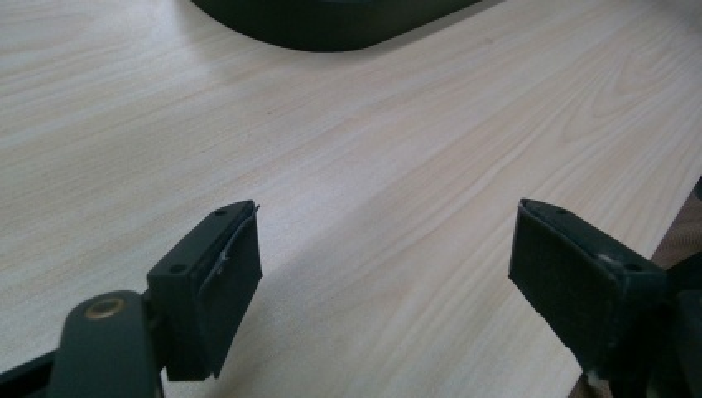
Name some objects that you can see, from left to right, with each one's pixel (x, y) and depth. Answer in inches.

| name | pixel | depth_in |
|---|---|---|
| black plastic object | [105, 350] | 2.5 |
| black plastic object | [204, 286] | 3.2 |
| black plastic object | [593, 291] | 3.2 |

